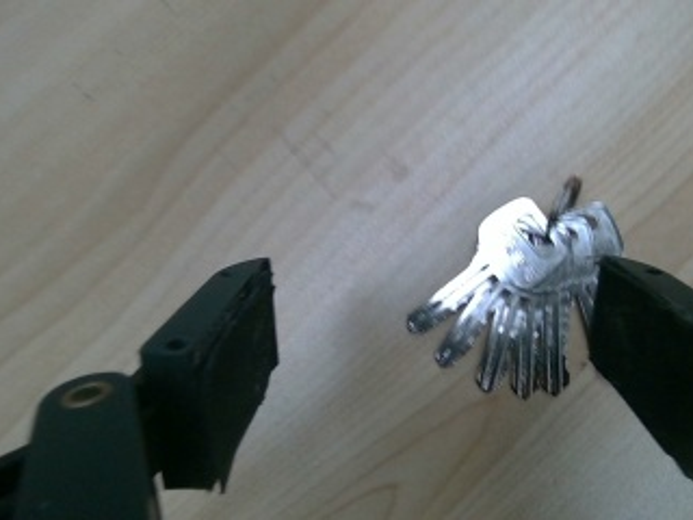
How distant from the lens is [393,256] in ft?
0.472

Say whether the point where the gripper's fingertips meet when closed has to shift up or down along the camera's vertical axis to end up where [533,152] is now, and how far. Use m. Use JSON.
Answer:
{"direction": "up", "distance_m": 0.039}

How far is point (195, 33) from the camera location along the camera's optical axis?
164 mm

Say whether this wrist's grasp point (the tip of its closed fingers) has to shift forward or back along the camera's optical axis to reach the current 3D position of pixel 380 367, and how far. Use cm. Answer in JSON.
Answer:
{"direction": "forward", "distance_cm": 3.0}

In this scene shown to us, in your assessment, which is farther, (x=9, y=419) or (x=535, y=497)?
(x=9, y=419)

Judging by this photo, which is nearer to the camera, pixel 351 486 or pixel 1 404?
pixel 351 486

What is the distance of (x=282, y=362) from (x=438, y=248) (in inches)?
2.35

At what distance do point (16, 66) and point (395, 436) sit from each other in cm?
18.3

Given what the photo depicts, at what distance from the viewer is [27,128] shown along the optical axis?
17.2 centimetres

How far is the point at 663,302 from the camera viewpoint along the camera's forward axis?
74 millimetres

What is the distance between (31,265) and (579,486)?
187mm

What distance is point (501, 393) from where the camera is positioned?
0.440ft

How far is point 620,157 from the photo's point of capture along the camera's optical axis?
134 millimetres

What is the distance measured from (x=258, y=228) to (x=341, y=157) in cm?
3.5

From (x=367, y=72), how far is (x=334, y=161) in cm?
3.1

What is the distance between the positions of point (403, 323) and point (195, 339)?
0.082 meters

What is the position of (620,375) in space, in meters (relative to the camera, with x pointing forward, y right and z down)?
(0.087, 0.054, 0.023)

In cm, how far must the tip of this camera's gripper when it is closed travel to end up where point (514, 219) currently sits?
4.5

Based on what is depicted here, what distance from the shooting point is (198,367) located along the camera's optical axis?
2.69 inches

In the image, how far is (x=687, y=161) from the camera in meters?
0.131

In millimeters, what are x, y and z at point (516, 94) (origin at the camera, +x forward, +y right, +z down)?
(142, 53, -52)

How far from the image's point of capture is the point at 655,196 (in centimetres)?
13.2

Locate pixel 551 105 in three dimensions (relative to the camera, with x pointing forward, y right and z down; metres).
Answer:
(0.139, 0.063, -0.048)

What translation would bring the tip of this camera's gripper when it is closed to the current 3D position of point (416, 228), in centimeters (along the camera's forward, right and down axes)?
(3.2, 0.2, -1.6)

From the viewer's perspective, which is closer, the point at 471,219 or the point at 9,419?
the point at 471,219
